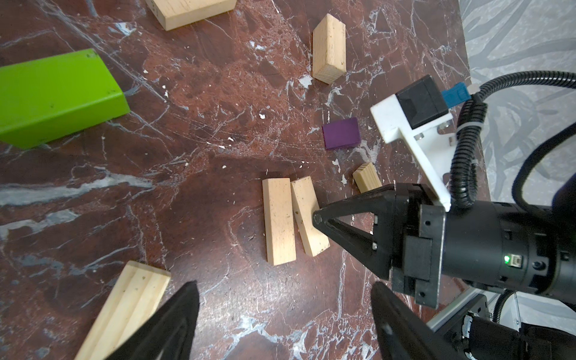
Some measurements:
If this photo were printed on thin paper and held up to a light, would the pale block at (304, 201) look to the right or left of the glossy lime-green brick at (61, 94) when seen from the back?

left

Coming at the short purple block at (340, 131) from the side opposite the glossy lime-green brick at (61, 94): is that the left or right in the camera image?

right

If the picture loses rows of pixels from its bottom, does the glossy lime-green brick at (61, 94) outlast the pale block at (304, 201)?

yes

Sliding a ruler held flat across the picture from its bottom edge upward, which of the pale block at (304, 201) or the short purple block at (340, 131) does the ruler reach first?

the pale block

